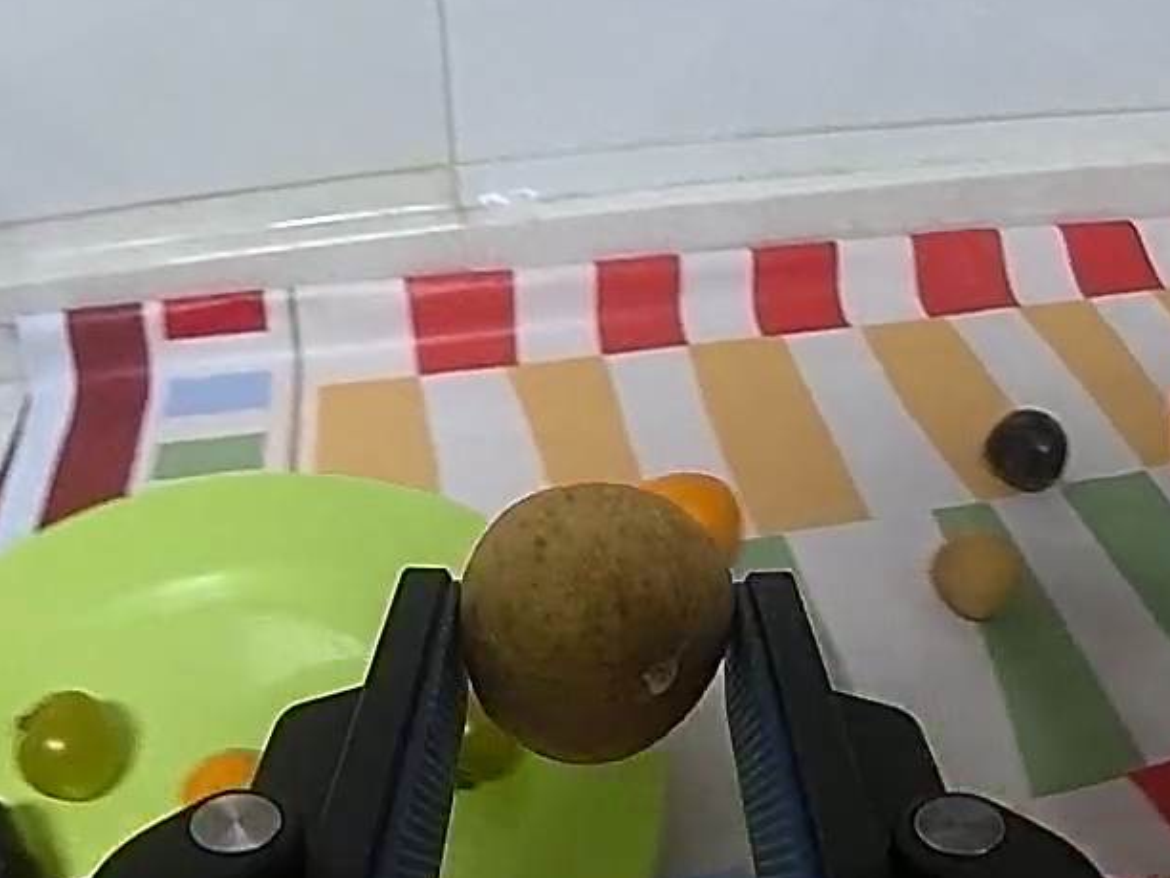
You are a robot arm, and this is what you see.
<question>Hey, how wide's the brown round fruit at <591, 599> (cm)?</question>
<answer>2.5 cm</answer>
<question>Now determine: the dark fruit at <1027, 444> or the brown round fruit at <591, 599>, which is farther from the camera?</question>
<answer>The dark fruit</answer>
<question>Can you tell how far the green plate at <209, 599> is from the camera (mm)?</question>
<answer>328 mm</answer>
